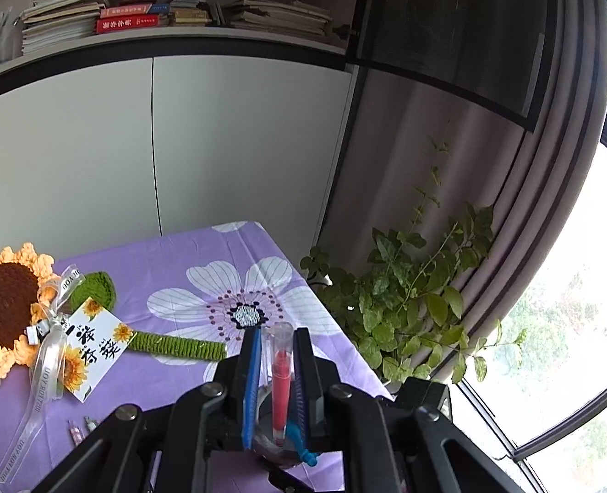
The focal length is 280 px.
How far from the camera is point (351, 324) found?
654 millimetres

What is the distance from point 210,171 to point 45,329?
1.716 ft

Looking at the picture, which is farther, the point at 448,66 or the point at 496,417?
the point at 496,417

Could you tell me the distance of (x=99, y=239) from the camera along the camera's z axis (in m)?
0.56

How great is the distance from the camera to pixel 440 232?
63.3 centimetres

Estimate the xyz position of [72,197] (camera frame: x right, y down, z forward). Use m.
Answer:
(-0.508, -0.121, 0.462)

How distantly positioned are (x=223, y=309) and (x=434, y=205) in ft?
1.76

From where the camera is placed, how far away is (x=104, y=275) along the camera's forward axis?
319 millimetres

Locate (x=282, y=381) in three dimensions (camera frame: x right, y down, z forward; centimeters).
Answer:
(-0.9, 5.9, 11.3)

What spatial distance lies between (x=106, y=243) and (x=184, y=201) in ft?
0.77

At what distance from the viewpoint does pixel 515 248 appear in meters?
0.51

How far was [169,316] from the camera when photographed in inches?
12.93

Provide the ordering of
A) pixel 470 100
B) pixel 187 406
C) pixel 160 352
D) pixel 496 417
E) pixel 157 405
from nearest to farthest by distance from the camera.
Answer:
1. pixel 187 406
2. pixel 157 405
3. pixel 160 352
4. pixel 470 100
5. pixel 496 417

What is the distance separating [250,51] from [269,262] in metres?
0.49

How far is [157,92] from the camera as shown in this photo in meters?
0.46

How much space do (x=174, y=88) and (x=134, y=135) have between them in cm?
13.0

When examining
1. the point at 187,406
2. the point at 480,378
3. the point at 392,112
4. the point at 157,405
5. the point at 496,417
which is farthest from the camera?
the point at 496,417

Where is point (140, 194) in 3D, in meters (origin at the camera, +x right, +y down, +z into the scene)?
(-0.376, -0.127, 0.571)

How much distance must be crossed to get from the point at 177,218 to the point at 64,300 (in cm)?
43.7

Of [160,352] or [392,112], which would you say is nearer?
[160,352]

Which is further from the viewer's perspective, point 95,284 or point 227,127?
point 227,127

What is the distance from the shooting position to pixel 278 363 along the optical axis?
11.3 cm

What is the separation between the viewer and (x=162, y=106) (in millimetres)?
483
